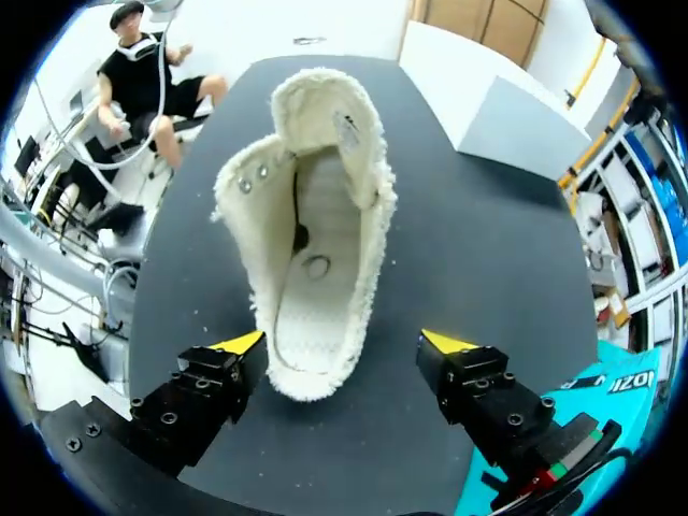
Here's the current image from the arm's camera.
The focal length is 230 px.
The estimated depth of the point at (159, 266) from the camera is 18.4 cm.
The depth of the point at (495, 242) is 22.6 cm.
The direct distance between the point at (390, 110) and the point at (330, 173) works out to 18.5 cm.
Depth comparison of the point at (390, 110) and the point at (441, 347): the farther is the point at (390, 110).
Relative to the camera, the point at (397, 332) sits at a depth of 18.1 cm.
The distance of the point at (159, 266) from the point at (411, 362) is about 26.5 cm.
